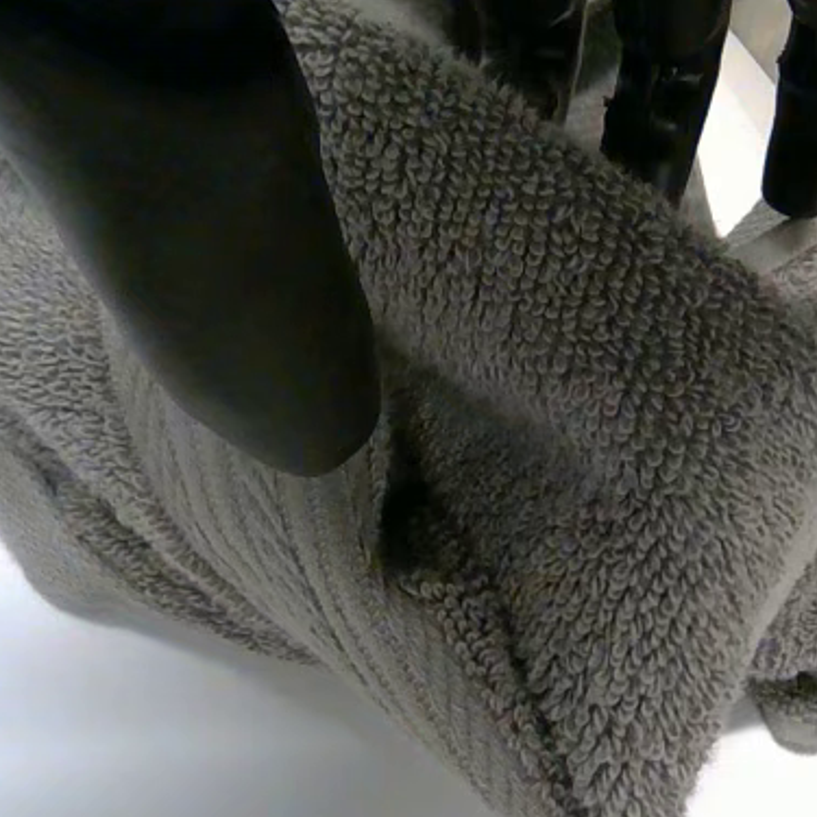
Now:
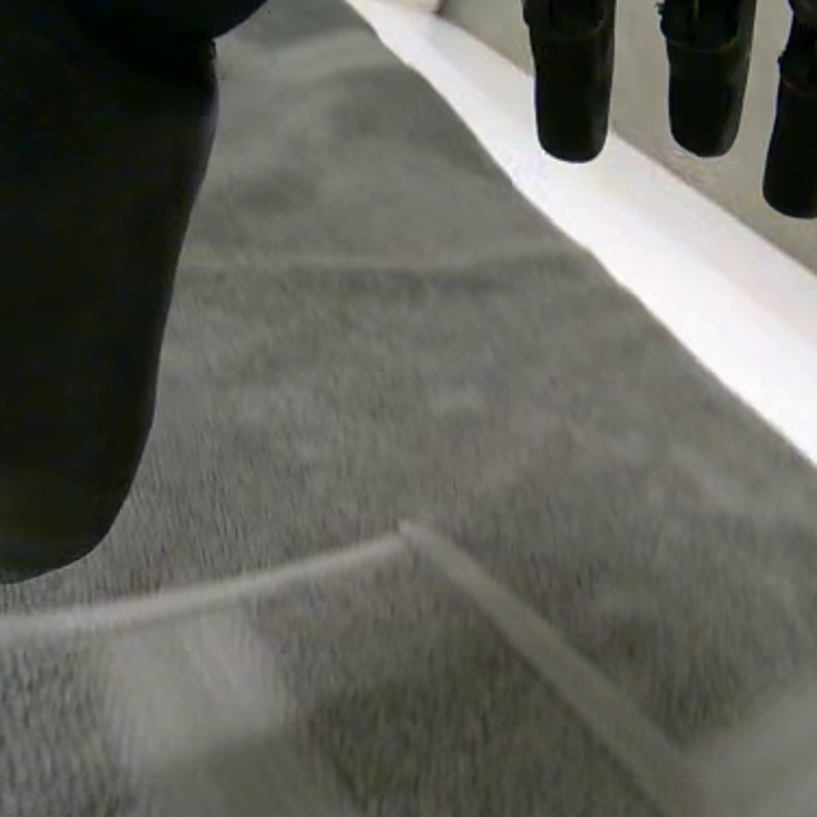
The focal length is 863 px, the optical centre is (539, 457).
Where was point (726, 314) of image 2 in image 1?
out of view
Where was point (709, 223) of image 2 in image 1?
out of view
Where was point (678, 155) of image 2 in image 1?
out of view
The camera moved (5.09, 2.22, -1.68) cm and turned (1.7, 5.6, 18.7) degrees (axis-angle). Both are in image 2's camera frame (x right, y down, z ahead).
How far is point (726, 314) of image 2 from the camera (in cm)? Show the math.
Same point in image 1: out of view, so can't triangulate
Estimated depth ≈ 57.5 cm
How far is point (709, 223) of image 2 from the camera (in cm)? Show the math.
Same point in image 1: out of view, so can't triangulate
Estimated depth ≈ 72.5 cm
